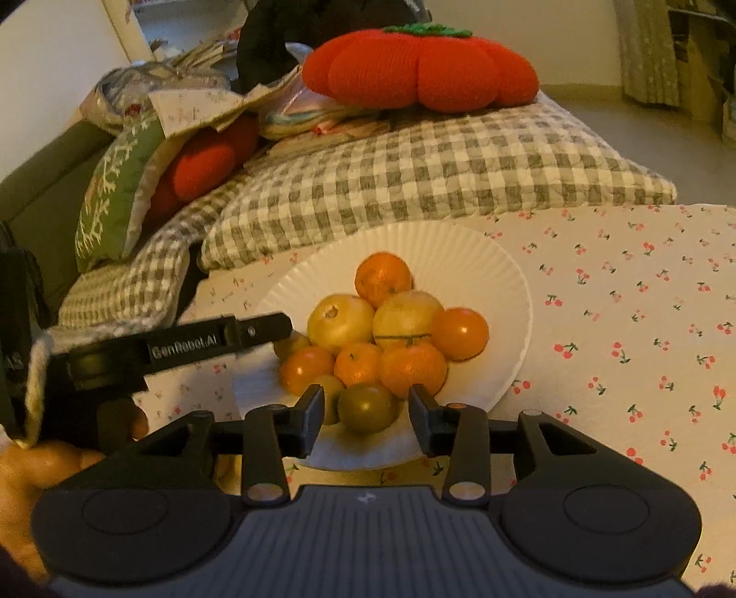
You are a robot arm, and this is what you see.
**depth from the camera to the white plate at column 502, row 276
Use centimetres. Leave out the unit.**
21.4

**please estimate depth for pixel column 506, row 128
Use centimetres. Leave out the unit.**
32.5

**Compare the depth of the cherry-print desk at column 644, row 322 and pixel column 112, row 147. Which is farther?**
pixel column 112, row 147

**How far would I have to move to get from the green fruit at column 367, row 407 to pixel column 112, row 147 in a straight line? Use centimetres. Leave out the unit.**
65.4

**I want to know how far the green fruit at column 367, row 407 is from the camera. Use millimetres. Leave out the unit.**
173

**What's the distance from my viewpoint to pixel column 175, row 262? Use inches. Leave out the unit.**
15.9

